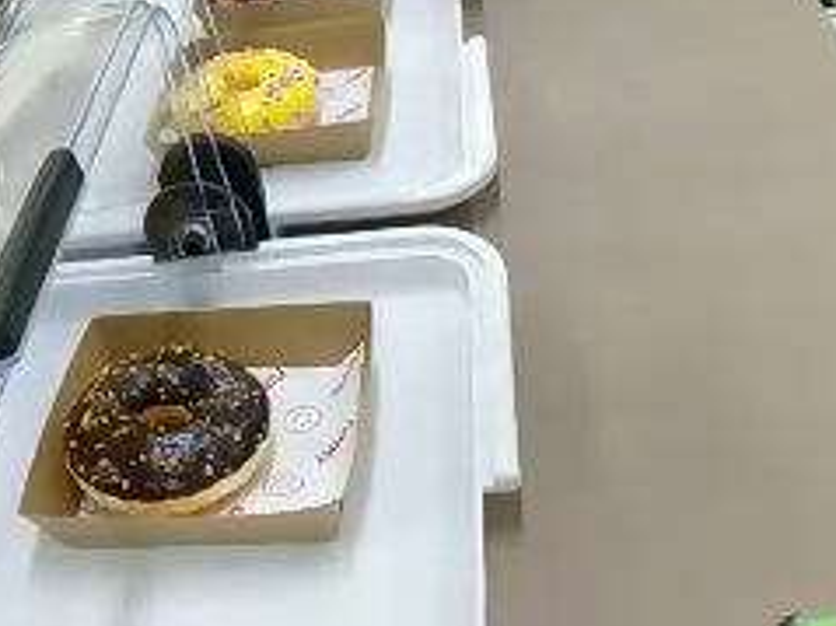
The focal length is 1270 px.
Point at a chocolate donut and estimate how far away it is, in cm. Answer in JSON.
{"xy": [169, 428], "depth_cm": 55.4}
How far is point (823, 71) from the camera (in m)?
0.754
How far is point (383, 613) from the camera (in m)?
0.488
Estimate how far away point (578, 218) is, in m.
0.671
